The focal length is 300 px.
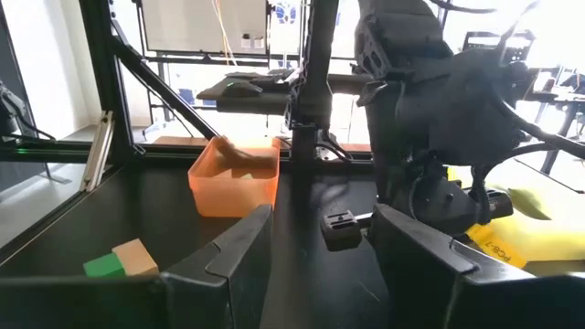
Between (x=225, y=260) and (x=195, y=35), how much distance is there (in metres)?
3.244

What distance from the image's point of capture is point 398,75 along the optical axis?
9.25 inches

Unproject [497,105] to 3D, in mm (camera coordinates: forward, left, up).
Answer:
(195, -131, 39)

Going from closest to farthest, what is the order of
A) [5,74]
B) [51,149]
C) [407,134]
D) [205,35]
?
[407,134], [51,149], [5,74], [205,35]

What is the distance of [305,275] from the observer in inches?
13.39

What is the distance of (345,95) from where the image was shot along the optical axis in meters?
0.970

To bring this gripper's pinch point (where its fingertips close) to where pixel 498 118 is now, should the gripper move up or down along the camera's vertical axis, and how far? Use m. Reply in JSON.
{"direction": "up", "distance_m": 0.049}

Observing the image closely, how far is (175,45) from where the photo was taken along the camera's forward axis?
114.69 inches

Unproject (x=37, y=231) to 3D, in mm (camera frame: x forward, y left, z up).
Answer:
(382, 338, -86)

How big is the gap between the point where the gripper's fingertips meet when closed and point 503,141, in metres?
0.157

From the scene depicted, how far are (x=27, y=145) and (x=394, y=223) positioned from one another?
0.764 m

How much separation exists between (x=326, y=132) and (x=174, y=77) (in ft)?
9.844

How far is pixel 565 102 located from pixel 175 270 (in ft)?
10.466

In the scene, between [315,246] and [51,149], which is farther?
[51,149]

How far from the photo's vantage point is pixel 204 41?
2.909 meters

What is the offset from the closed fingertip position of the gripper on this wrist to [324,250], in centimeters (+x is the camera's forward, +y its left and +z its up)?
(27.3, -2.3, -9.2)

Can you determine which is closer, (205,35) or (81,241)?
(81,241)

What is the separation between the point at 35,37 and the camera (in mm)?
2273

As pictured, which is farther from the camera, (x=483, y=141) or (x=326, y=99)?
(x=326, y=99)

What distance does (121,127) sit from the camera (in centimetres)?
55.2

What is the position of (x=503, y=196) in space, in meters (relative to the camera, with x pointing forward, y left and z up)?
(0.274, -0.189, -0.029)

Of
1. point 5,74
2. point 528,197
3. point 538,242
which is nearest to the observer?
point 538,242

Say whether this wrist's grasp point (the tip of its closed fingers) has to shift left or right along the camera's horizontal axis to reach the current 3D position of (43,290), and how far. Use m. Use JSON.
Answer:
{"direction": "left", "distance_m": 0.041}

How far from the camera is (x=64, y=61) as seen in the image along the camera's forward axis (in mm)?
2619

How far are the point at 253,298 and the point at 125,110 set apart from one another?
1.892ft

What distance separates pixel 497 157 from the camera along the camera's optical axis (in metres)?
0.199

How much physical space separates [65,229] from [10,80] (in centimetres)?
218.5
